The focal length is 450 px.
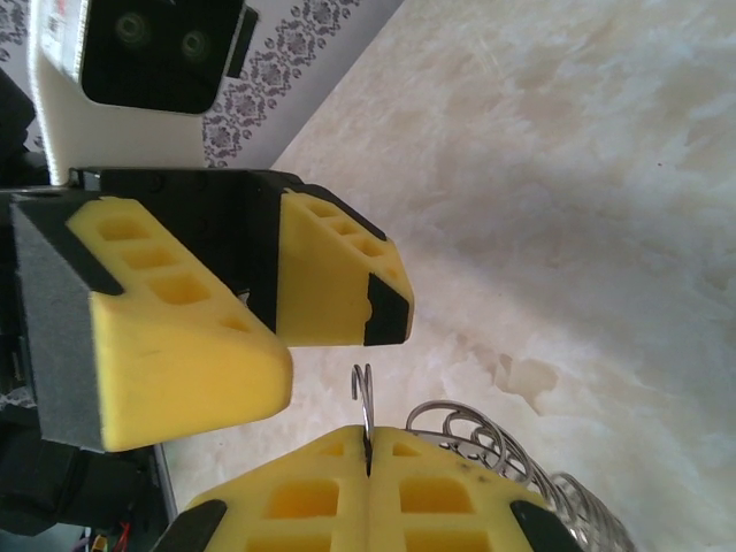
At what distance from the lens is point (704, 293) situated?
228 millimetres

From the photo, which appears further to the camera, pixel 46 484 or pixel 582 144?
pixel 46 484

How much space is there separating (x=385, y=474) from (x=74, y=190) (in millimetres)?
110

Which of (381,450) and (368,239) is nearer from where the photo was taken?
(381,450)

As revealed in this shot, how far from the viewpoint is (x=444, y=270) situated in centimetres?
34.7

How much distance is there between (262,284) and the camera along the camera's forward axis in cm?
16.9

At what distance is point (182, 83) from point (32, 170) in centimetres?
9.3

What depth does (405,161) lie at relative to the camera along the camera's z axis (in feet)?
1.493

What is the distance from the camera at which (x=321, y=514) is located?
71 mm

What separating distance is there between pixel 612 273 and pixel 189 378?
0.824ft

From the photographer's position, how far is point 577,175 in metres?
0.314

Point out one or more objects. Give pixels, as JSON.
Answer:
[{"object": "keyring", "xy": [365, 400]}]

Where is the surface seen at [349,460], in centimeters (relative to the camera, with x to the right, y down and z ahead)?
(-0.3, 3.0, 7.6)

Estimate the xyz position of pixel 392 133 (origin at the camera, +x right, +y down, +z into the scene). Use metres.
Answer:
(0.027, -0.161, 0.497)

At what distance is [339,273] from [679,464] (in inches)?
7.07

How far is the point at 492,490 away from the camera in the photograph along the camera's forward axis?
6.6 centimetres

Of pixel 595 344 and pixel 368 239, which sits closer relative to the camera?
pixel 368 239

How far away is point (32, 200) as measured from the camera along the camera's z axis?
9.8 centimetres
